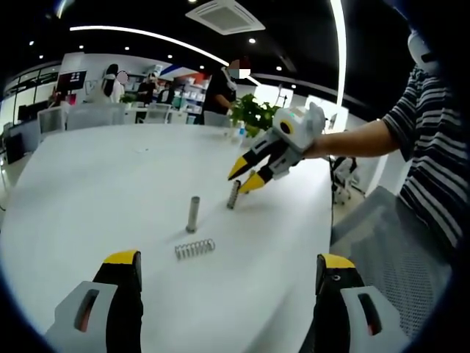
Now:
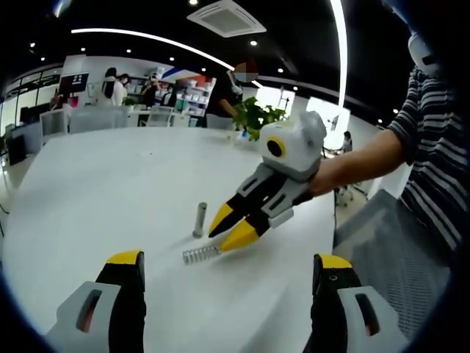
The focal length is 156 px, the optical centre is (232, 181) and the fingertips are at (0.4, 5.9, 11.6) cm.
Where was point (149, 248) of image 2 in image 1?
[145, 244]
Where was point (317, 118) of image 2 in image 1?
[319, 109]
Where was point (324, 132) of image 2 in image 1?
[324, 123]
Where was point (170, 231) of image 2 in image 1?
[164, 226]
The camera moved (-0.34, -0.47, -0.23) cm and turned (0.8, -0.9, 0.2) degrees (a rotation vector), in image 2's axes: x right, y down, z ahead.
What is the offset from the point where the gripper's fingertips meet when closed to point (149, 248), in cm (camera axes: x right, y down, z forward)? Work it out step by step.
Match in image 1: (145, 244)
Lens distortion: too large to triangulate
Estimated depth ≈ 17.3 cm
Right of the camera ≈ -11.1 cm
Down from the camera ≈ 8.9 cm
From the fingertips = (right, down, depth) - fingertips = (-11.1, 8.9, 17.3) - (0.4, 5.9, 11.6) = (-11.5, 3.0, 5.7) cm
Between the fingers? no
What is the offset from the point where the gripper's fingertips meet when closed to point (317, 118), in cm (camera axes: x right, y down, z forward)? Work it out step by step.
Match in image 1: (319, 109)
Lens distortion: too large to triangulate
Estimated depth ≈ 14.6 cm
Right of the camera ≈ 9.6 cm
Down from the camera ≈ -7.1 cm
From the fingertips = (right, down, depth) - fingertips = (9.6, -7.1, 14.6) - (0.4, 5.9, 11.6) = (9.2, -13.0, 3.0) cm
Between the fingers? no
